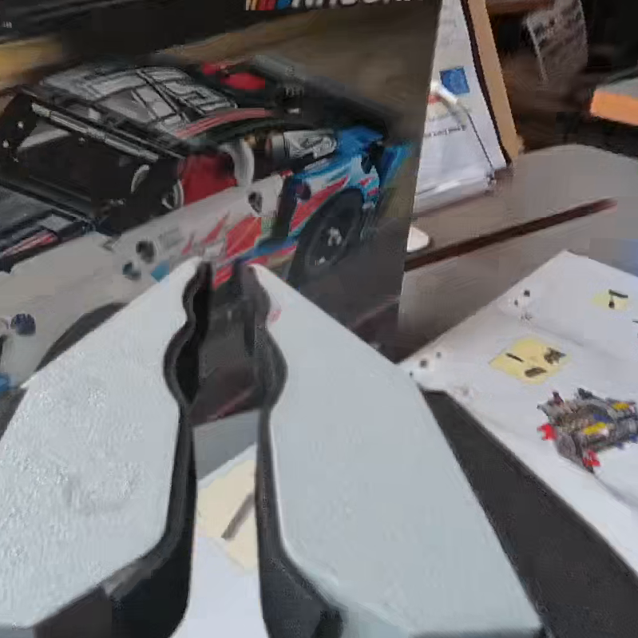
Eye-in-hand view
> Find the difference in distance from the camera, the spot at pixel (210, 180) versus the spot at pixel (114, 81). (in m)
By about 0.046m.
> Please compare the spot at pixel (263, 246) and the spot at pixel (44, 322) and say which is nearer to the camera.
The spot at pixel (44, 322) is nearer the lens.
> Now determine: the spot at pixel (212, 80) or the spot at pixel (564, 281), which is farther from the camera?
The more distant is the spot at pixel (564, 281).
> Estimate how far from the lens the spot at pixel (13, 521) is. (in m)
About 0.070m.
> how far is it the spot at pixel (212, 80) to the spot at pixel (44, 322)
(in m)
Somewhere around 0.141m.
